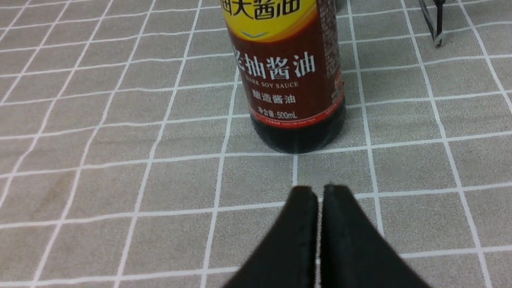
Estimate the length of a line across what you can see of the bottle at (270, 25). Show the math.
Real size ≈ 5.8 cm
Endpoints: (228, 29), (335, 19)
Size in pixels = sqrt((335 - 228)^2 + (29 - 19)^2) = 107 px
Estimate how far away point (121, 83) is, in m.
0.388
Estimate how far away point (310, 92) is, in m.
0.276
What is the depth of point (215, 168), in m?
0.308
